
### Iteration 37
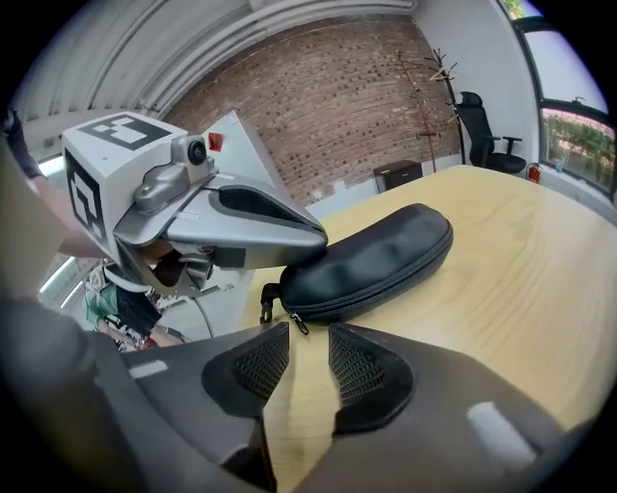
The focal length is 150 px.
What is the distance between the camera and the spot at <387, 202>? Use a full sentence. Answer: The camera is separated from the spot at <387, 202> by 0.8 feet.

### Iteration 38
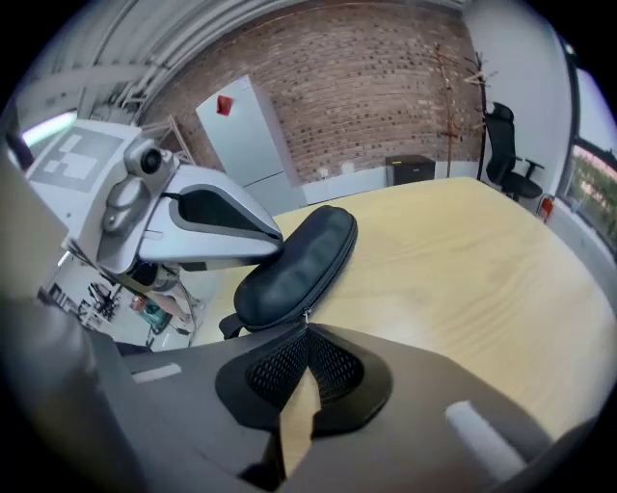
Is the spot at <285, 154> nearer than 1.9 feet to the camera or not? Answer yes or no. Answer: No
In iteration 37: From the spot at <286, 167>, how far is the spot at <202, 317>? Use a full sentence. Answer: The Euclidean distance from the spot at <286, 167> to the spot at <202, 317> measures 7.2 feet.
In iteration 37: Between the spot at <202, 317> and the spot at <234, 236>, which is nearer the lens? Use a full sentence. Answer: Looking at the spot at <234, 236> and the spot at <202, 317>, the camera sits closer to the spot at <234, 236>.

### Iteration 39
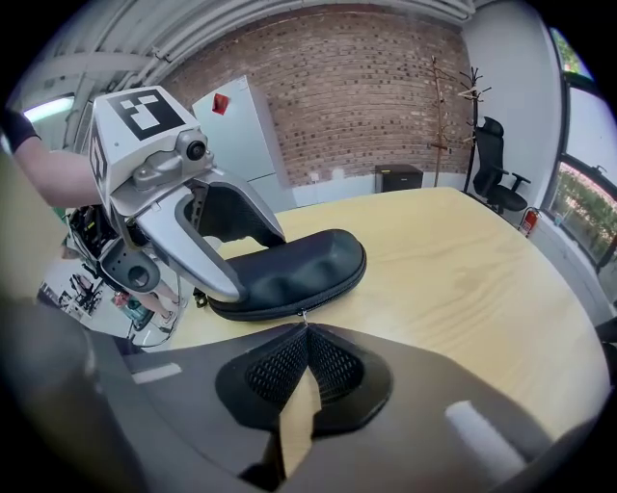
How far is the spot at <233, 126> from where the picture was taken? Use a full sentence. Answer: Along the camera's viewing axis, the spot at <233, 126> is 2.7 feet out.
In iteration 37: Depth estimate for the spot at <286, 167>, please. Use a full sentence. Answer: The z-distance from the camera to the spot at <286, 167> is 5.0 feet.
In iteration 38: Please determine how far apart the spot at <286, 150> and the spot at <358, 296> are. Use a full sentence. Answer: The spot at <286, 150> and the spot at <358, 296> are 5.3 feet apart.
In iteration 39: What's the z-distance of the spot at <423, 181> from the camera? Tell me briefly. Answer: The depth of the spot at <423, 181> is 5.1 feet.
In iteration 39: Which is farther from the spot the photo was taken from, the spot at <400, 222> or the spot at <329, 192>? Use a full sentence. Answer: Of the spot at <400, 222> and the spot at <329, 192>, the one with the larger depth is the spot at <329, 192>.
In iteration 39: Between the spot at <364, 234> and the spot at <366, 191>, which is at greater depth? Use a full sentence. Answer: Checking the spot at <364, 234> against the spot at <366, 191>, the farther from the camera turns out to be the spot at <366, 191>.
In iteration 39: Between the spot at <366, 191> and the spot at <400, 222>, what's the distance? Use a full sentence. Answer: Taking depth into account, the spot at <366, 191> and the spot at <400, 222> are 5.7 feet apart.
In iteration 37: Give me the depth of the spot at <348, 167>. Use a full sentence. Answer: The distance between the lens and the spot at <348, 167> is 5.0 feet.
